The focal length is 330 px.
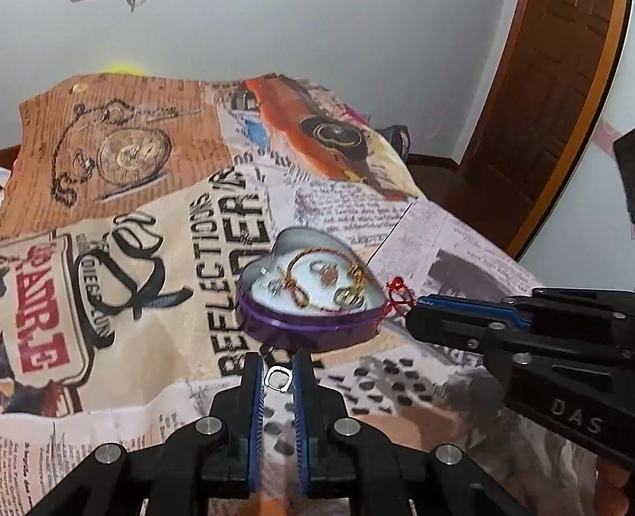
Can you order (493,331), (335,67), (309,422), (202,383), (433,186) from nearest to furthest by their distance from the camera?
(309,422) < (493,331) < (202,383) < (335,67) < (433,186)

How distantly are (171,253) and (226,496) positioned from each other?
217 millimetres

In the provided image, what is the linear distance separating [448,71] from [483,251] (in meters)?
1.808

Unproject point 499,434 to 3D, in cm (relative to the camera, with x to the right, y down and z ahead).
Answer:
(11.4, 10.2, 15.6)

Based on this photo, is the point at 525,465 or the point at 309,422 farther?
the point at 525,465

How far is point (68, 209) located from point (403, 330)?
18.20 inches

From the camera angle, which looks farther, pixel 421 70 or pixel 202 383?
pixel 421 70

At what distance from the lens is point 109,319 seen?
0.676 ft

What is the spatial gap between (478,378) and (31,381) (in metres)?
0.307

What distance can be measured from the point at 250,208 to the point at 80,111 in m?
0.419

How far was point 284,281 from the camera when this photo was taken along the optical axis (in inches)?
8.94

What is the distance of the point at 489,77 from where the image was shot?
1.684m

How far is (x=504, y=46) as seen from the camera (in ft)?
4.916

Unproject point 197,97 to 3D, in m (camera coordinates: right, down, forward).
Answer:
(-0.260, -0.369, 0.649)

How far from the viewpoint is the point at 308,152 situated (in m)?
0.625

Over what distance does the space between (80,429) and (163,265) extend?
0.137m

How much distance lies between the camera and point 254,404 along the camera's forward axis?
8.8cm

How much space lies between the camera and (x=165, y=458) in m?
0.058

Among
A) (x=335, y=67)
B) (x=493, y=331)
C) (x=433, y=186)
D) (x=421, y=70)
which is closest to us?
(x=493, y=331)

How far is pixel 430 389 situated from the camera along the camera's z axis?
0.666 feet

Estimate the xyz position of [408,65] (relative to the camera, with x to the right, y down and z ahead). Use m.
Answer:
(0.518, -1.048, 1.526)

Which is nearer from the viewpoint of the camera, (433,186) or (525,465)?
(525,465)

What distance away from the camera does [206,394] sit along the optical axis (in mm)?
160
